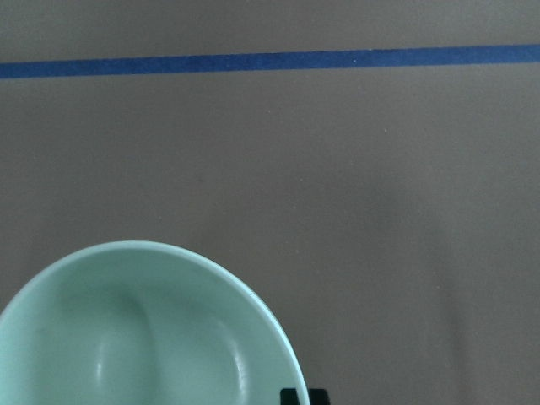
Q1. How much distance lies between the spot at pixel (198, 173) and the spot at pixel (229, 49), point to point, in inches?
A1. About 2.9 inches

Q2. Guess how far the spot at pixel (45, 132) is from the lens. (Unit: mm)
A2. About 232 millimeters

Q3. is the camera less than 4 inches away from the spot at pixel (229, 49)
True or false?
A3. False

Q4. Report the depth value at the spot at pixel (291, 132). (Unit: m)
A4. About 0.214 meters

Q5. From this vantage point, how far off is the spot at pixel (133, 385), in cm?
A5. About 19.3 centimeters

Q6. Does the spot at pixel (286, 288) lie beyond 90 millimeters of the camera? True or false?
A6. True

